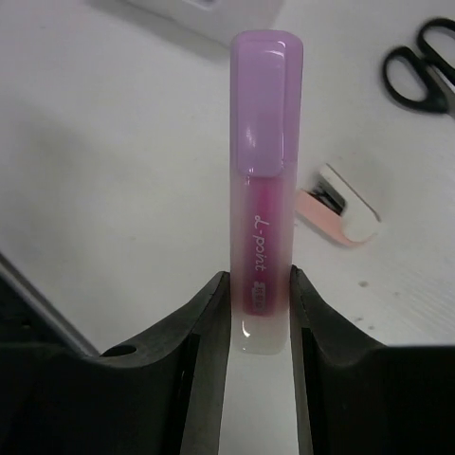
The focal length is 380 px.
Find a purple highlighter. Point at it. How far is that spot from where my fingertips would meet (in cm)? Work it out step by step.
Where the fingertips would meet: pixel (261, 278), depth ≈ 14.9 cm
Purple highlighter: pixel (267, 56), depth ≈ 11.1 cm
Ahead = object depth − fingertip depth = 11.1 − 14.9 = -3.8 cm
Right of the fingertips ≈ 0.3 cm
Down from the fingertips ≈ -7.1 cm
Straight-line distance = √(ahead² + right² + down²) = √((-3.8)² + 0.3² + (-7.1)²) = 8.1 cm
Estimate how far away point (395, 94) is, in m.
0.27
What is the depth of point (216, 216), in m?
0.33
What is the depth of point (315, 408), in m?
0.06
